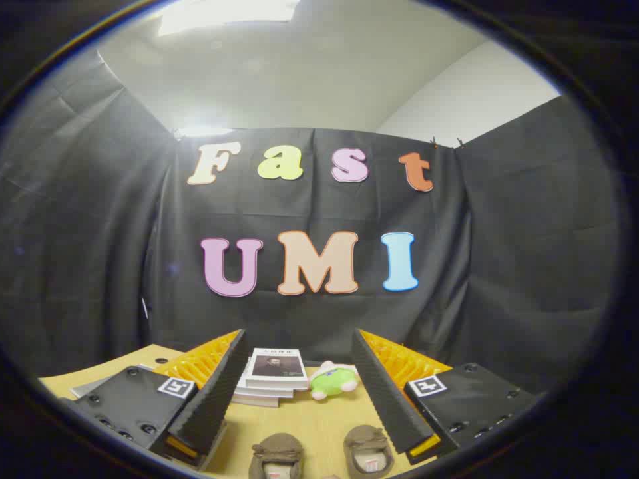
How far is it from the spot at pixel (168,279) over to the spot at pixel (124,256)? Give it in cm.
29
The spot at pixel (375,160) farther than the spot at pixel (124,256) by? Give it in cm.
44
I'd like the distance from the camera to the spot at pixel (193,205). Give it in cm.
108
Along the viewing direction, how far away is the spot at pixel (377,299)? Give it in cm.
98
The spot at pixel (355,197) — depth? Give it in cm.
112
Give me the range from the camera to the spot at pixel (168,279). Give it in cm.
94
Estimate how far from the lens the spot at pixel (370,204) is. Give it in cm.
111
